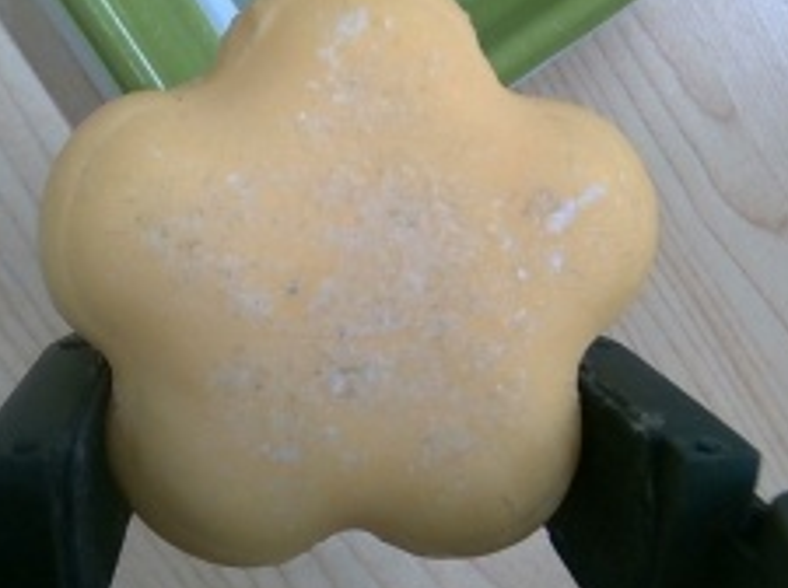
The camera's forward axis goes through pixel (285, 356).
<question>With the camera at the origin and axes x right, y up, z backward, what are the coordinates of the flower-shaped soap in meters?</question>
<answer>(0.006, 0.012, -0.070)</answer>
